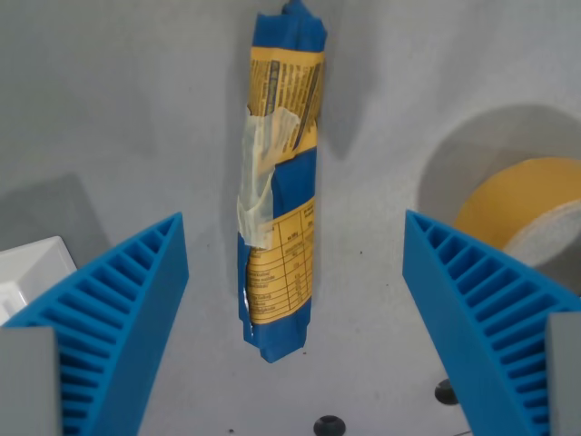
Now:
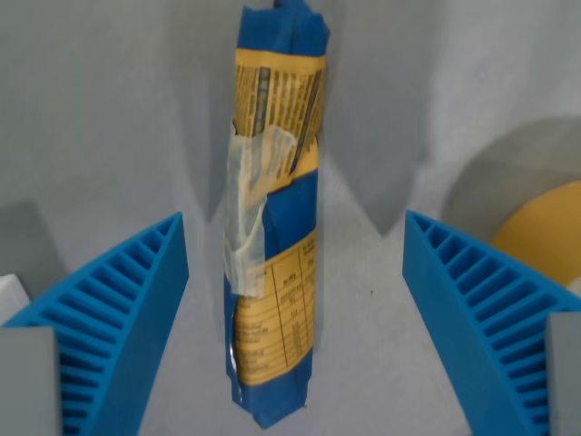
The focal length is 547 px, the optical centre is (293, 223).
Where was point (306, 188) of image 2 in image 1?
[307, 162]
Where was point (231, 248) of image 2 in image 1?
[244, 208]
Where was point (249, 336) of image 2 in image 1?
[259, 282]
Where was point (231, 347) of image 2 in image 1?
[244, 291]
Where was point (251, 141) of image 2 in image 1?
[263, 119]
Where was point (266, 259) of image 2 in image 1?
[274, 217]
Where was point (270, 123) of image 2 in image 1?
[279, 106]
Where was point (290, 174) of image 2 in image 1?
[294, 149]
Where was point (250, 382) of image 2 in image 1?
[259, 322]
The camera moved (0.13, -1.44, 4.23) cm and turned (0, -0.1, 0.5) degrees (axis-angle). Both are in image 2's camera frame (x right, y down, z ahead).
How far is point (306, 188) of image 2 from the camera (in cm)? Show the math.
In image 1: (307, 162)
Lens distortion: small
Corrected for the turn = (307, 162) rotated by (0, 0.1, -0.5) degrees = (307, 162)
Disparity in y = 162 - 188 = -26 px
Pixels from centre = 162 - 223 = -61 px
Depth = (focal length * move down - pixels from centre * move ahead) / disparity = (547 * (-1.44) - (-61) * 4.23) / (-26) = (-787.68 - (-258.03)) / (-26) = -529.65 / (-26) = 20.4 cm
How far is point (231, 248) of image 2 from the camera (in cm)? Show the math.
In image 1: (244, 208)
Lens distortion: small
Corrected for the turn = (244, 208) rotated by (0, 0.1, -0.5) degrees = (245, 208)
Disparity in y = 208 - 248 = -40 px
Pixels from centre = 208 - 223 = -15 px
Depth = (focal length * move down - pixels from centre * move ahead) / disparity = (547 * (-1.44) - (-15) * 4.23) / (-40) = (-787.68 - (-63.45)) / (-40) = -724.23 / (-40) = 18.1 cm
